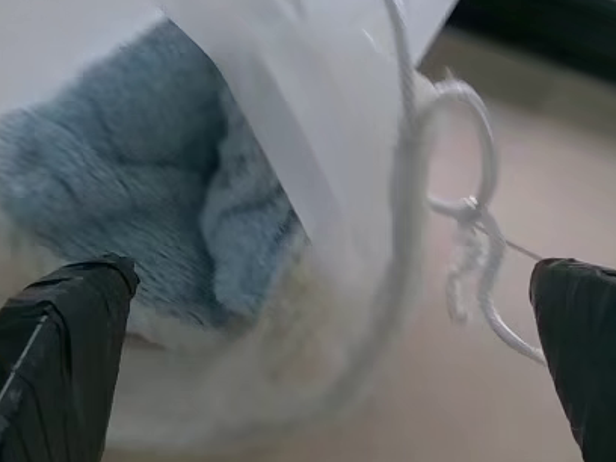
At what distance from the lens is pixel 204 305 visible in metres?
0.146

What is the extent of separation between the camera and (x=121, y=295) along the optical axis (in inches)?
3.57

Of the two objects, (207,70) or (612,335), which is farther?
(207,70)

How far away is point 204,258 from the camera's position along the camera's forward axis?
5.78 inches

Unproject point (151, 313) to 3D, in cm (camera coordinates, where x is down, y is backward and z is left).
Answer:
(2.0, -14.4, 3.8)

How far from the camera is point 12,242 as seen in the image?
0.140m

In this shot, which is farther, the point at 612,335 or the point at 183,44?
the point at 183,44

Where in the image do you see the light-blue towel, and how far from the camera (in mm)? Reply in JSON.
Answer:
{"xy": [133, 184], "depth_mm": 142}

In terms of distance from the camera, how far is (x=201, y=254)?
0.147m

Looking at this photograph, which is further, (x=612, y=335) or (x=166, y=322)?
(x=166, y=322)

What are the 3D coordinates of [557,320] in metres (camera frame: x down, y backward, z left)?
(0.014, -0.094, -0.038)

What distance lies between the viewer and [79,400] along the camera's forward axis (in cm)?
7.1

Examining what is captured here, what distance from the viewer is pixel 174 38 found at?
0.147 metres

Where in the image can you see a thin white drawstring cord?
(486, 275)

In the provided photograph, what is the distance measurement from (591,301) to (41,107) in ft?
0.390

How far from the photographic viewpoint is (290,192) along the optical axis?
5.30 inches

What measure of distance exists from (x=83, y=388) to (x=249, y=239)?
0.071 metres

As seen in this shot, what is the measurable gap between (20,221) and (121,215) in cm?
2.3
